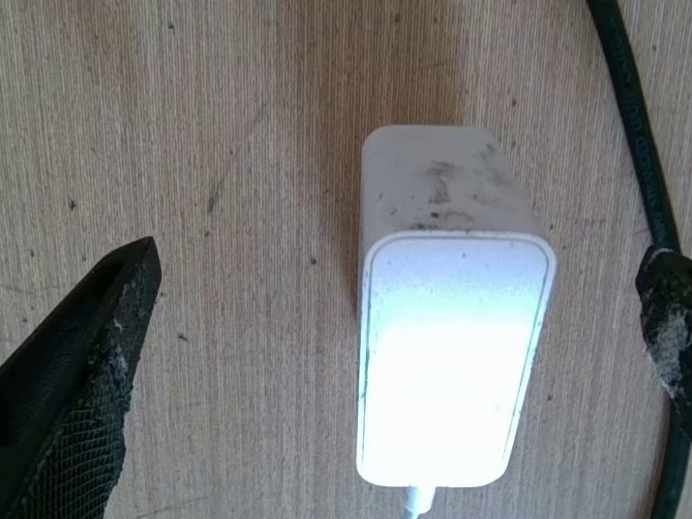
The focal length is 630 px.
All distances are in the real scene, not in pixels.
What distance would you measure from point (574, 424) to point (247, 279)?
94 mm

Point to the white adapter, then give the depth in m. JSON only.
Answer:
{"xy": [451, 348], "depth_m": 0.099}

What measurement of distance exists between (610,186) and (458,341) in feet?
0.247

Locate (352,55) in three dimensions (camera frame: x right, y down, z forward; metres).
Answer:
(0.001, -0.046, 0.144)

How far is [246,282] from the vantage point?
158 mm

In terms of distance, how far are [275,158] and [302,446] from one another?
0.077 m

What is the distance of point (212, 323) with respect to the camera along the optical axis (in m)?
0.160

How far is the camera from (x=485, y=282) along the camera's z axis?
94 millimetres

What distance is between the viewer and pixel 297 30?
14.3 cm

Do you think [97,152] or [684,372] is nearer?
[684,372]

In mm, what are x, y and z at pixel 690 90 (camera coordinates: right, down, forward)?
(78, -38, 144)

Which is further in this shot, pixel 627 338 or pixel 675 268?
pixel 627 338

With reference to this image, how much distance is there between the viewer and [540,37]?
0.143 m

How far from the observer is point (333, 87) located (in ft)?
0.479

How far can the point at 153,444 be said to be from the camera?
0.169 metres

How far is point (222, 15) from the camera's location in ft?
0.467

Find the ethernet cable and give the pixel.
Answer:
(622, 97)

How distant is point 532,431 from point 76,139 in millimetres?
136

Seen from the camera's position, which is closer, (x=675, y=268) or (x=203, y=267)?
(x=675, y=268)
